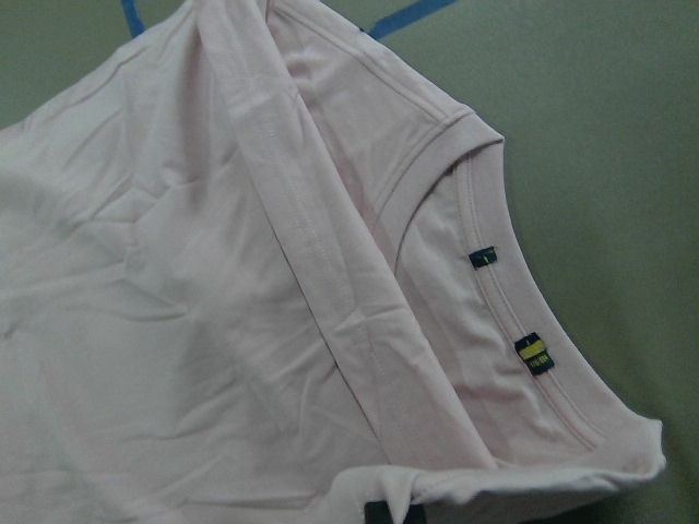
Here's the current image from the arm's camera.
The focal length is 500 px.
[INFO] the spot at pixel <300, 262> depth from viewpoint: 25.3 centimeters
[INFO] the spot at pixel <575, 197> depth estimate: 24.1 centimeters
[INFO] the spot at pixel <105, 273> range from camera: 29.9 centimeters
